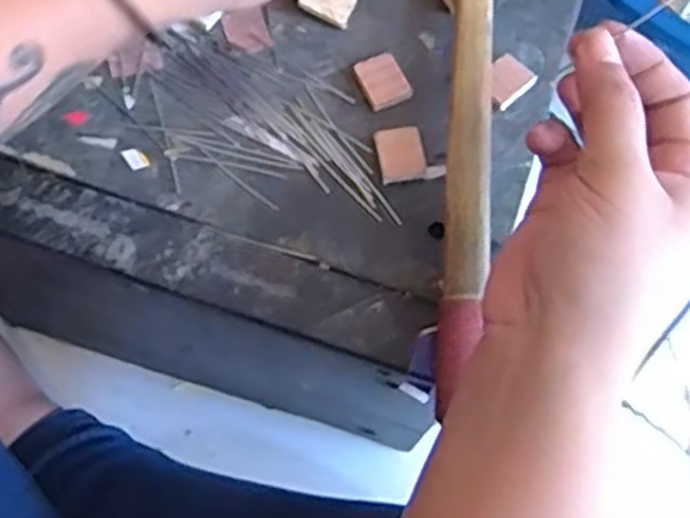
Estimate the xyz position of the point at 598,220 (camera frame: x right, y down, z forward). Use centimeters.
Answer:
(7.5, -1.1, 25.0)

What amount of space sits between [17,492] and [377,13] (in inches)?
11.71

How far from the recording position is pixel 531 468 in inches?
9.96

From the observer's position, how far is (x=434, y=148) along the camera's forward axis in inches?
15.27

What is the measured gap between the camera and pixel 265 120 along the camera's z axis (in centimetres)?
39.1

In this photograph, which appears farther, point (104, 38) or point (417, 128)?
point (417, 128)

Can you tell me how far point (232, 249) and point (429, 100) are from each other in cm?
11.8

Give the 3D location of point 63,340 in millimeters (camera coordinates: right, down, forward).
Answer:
(-184, 53, 555)

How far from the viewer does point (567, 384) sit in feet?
0.825

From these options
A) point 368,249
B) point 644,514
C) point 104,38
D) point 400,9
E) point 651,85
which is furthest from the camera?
point 644,514

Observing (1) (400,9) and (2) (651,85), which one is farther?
(1) (400,9)

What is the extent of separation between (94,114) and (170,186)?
0.052 m

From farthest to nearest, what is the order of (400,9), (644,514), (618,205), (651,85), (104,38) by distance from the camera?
(644,514)
(400,9)
(104,38)
(651,85)
(618,205)

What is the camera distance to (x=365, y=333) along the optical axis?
356 mm

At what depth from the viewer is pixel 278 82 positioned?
398mm

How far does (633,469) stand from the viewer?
54.5 centimetres

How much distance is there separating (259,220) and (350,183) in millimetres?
44

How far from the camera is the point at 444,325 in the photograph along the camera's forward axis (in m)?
0.348

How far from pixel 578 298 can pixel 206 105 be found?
0.211m

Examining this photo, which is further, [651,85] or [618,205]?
[651,85]

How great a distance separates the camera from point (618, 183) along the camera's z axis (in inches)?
9.89

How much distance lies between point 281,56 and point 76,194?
0.115 metres

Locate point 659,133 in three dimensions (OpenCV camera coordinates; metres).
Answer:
(0.108, -0.043, 0.290)
